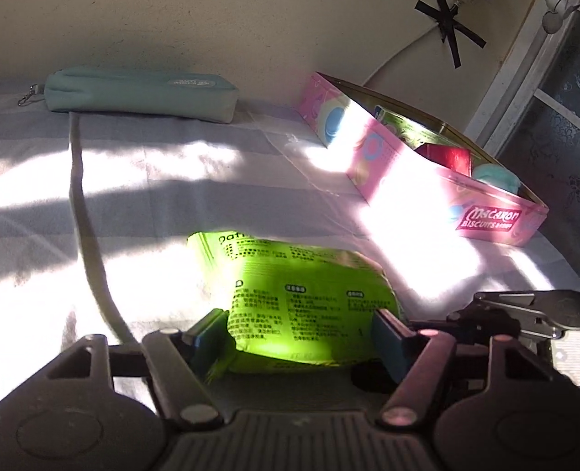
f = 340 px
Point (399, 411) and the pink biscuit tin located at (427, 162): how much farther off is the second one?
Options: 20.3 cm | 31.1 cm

20.3 cm

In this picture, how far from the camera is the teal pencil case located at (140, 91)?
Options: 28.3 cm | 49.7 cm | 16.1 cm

28.3 cm

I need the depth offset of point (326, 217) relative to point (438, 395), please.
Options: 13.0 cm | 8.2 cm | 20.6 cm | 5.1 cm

20.6 cm

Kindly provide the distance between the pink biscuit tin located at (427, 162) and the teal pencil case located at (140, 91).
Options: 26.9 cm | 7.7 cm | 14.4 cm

26.9 cm

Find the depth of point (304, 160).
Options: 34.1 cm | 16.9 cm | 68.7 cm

34.1 cm

